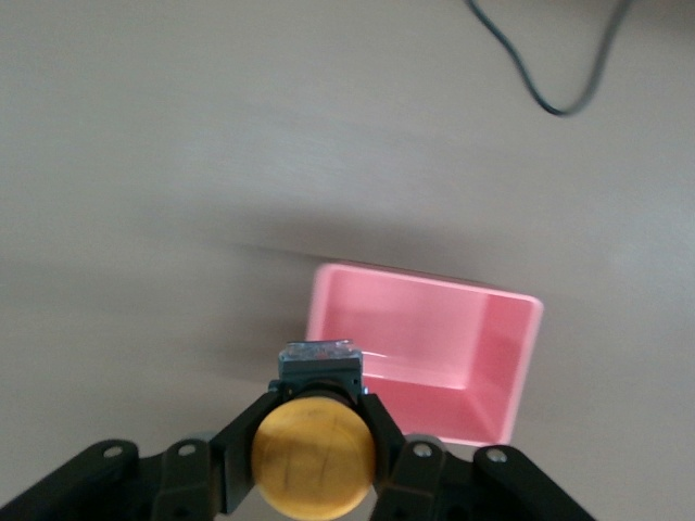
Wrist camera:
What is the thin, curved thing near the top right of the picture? It looks like a dark cable or cord.
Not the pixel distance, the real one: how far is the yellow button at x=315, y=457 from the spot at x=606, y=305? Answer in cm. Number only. 32.2
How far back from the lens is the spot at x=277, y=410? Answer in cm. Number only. 13.2
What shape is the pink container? The pink container is roughly rectangular with rounded corners.
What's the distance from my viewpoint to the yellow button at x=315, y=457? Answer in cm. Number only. 12.4
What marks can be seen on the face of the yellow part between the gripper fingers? It has faint, darker smudges and lines across its face.
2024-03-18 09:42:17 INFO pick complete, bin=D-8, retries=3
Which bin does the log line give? Bin D-8
